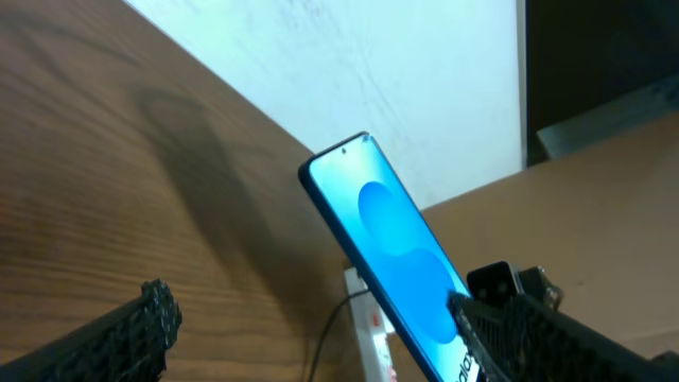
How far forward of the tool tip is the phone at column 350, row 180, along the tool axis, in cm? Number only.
9.9

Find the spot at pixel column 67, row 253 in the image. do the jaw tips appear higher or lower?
lower

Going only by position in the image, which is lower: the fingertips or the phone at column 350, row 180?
the fingertips

